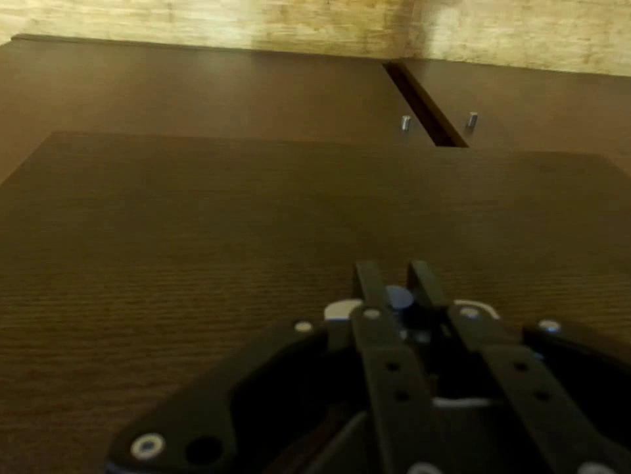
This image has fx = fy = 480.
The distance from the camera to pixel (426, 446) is 75mm.
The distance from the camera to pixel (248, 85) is 782mm.
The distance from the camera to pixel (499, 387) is 93mm.
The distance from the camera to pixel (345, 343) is 123mm.
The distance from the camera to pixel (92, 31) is 936mm.
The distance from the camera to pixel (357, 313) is 131mm.
